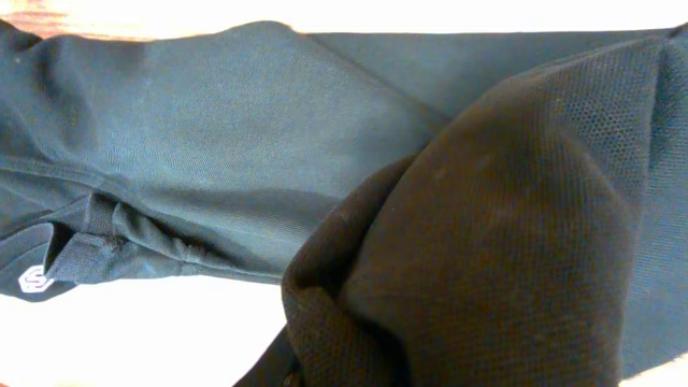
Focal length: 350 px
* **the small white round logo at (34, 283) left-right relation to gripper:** left
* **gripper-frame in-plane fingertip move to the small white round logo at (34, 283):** 211 mm left and 84 mm down
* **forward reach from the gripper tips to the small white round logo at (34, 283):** 116 mm
